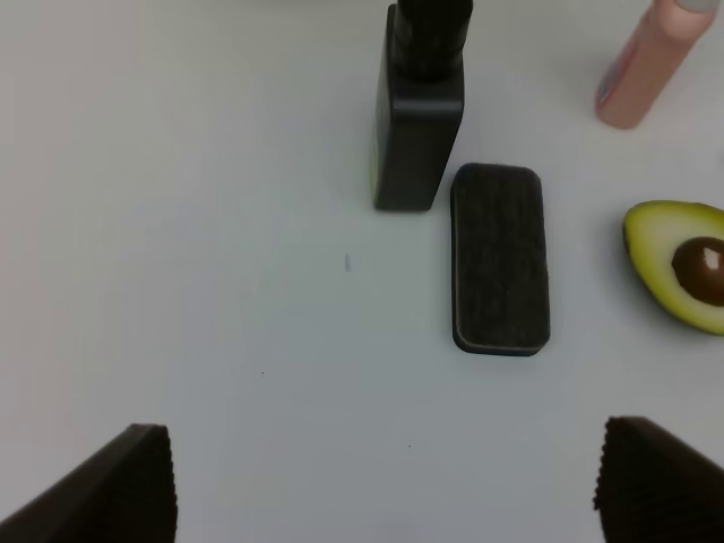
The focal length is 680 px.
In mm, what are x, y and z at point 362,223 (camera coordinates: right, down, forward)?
(-3, -30, 395)

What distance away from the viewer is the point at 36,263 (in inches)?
14.51

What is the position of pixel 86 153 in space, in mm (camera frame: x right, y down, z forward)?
(-162, -71, 399)

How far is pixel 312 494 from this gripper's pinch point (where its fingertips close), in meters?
0.225

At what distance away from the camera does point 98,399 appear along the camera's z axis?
34.2 centimetres

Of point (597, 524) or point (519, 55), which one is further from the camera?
point (519, 55)

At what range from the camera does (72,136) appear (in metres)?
0.403

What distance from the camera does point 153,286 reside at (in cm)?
36.9

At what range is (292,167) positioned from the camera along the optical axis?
0.407 metres

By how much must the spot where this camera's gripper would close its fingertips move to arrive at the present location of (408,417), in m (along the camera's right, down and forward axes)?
(0.017, 0.043, 0.228)

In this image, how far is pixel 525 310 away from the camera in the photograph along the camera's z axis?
36.3 centimetres

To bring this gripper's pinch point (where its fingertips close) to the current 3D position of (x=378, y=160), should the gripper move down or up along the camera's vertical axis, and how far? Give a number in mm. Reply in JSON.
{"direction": "up", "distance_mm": 90}

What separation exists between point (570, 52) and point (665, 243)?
0.533 ft

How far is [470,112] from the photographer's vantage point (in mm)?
435

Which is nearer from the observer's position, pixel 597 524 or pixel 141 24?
pixel 597 524

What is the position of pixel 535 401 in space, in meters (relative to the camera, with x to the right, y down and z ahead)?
(0.087, 0.066, 0.360)

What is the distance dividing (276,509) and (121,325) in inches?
4.88

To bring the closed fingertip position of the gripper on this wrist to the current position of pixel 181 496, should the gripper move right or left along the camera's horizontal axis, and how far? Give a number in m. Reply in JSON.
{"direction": "left", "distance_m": 0.092}

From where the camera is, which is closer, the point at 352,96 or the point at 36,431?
the point at 36,431

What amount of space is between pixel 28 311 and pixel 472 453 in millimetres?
238

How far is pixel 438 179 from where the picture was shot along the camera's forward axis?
1.169 feet

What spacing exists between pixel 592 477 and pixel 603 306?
9.5 cm

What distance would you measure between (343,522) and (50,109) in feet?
0.950

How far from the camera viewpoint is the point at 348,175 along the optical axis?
16.05 inches

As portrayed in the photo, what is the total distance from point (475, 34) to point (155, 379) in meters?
0.301
